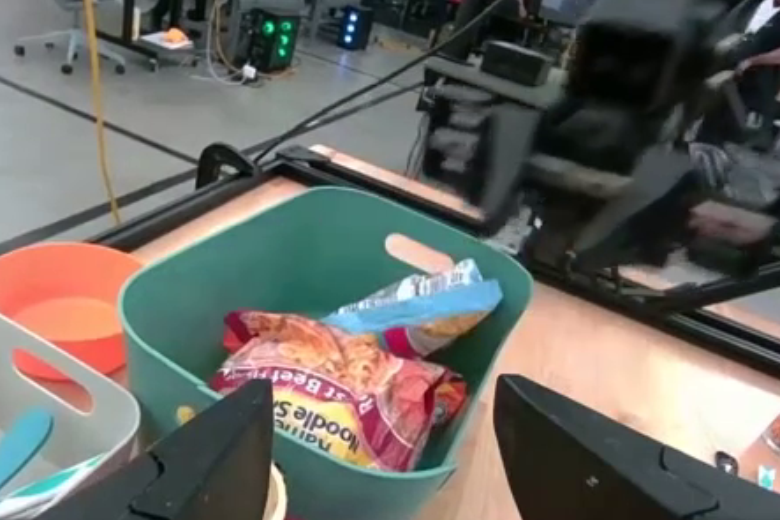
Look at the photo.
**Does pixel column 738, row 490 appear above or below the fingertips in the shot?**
below

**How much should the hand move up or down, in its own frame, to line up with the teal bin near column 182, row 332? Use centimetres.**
down 8.5 centimeters

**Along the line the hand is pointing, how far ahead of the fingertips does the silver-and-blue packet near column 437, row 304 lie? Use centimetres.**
around 23.6 centimeters

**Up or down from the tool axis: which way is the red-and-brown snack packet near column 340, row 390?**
down

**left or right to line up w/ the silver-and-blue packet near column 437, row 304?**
right

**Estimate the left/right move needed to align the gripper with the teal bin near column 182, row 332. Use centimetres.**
left 9.9 centimeters

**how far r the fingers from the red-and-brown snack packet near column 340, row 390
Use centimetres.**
around 18.2 centimeters

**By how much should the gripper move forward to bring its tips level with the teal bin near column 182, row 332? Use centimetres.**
around 22.2 centimeters

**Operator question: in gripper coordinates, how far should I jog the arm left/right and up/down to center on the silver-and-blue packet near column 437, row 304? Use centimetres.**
right 5.8 centimeters, down 7.1 centimeters

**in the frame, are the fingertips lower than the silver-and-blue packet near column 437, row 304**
yes

